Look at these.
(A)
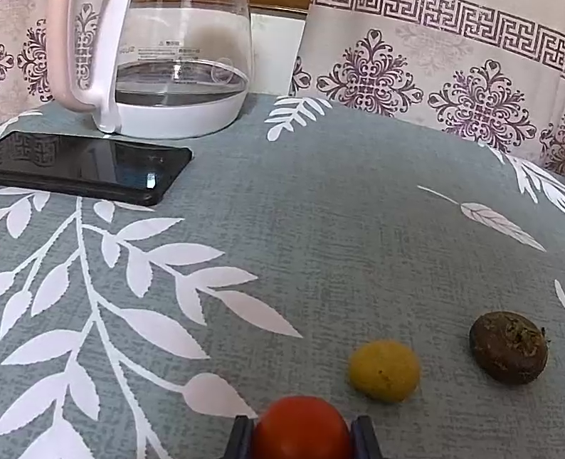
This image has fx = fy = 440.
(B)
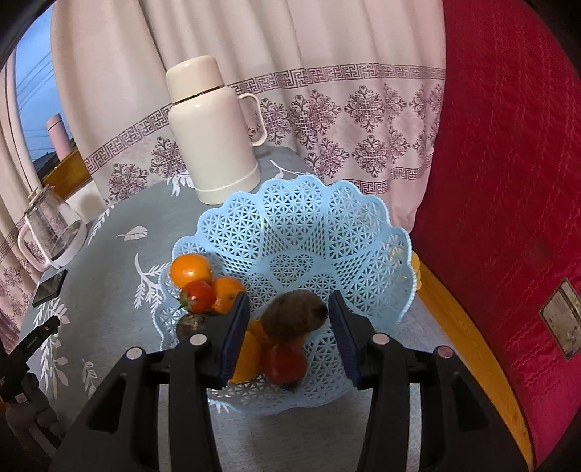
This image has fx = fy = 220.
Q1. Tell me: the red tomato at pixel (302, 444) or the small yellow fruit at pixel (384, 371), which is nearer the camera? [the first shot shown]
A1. red tomato

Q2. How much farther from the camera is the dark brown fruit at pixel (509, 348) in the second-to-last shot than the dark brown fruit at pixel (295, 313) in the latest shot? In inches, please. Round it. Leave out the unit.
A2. 3

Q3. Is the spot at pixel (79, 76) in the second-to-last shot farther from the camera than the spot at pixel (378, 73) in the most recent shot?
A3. No.

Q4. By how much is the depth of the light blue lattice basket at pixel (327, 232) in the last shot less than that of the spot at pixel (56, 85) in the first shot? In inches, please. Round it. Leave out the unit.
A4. 3

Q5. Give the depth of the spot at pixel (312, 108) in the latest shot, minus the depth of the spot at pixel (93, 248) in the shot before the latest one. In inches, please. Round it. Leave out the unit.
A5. 11

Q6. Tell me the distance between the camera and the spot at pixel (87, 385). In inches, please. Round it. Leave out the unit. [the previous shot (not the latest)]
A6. 6

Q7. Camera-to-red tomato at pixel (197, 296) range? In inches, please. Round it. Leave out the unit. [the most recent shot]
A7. 6

